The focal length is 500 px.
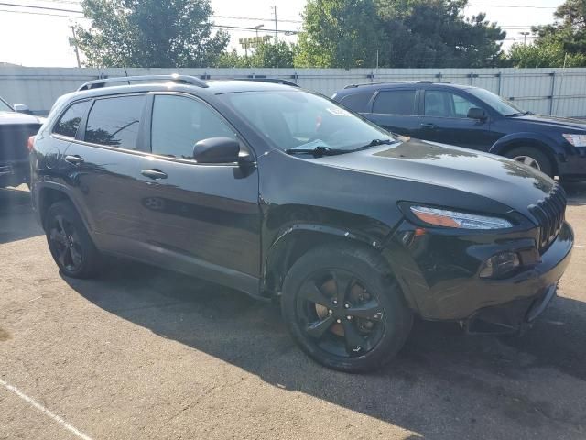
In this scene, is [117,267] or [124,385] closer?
[124,385]

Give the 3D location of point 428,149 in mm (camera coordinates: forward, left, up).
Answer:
(3795, -1023, 527)

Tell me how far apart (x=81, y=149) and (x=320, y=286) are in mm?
2621

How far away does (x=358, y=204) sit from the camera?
2.88 meters

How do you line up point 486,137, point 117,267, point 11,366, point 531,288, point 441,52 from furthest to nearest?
point 441,52
point 486,137
point 117,267
point 11,366
point 531,288

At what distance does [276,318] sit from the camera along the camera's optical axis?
3939 mm

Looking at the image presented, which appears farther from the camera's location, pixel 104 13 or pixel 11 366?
pixel 104 13

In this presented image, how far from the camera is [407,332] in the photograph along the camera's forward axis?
2.93m

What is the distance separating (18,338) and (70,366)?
0.71m

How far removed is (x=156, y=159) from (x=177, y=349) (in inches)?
55.4

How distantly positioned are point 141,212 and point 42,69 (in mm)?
13542

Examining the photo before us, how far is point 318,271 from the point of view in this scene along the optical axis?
3.07m

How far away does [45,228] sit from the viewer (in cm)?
499

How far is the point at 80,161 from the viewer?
14.4 ft

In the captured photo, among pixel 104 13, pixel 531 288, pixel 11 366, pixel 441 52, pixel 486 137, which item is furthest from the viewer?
pixel 441 52

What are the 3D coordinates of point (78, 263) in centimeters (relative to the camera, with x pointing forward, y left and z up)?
(478, 203, -41)

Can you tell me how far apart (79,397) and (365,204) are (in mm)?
2027

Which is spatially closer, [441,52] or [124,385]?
[124,385]

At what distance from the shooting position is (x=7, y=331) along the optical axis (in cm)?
388

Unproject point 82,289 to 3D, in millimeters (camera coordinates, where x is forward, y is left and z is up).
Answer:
(4676, 1947, -641)

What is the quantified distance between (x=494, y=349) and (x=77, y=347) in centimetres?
288

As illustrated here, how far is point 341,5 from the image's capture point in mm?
28016

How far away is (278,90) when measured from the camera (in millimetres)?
4125
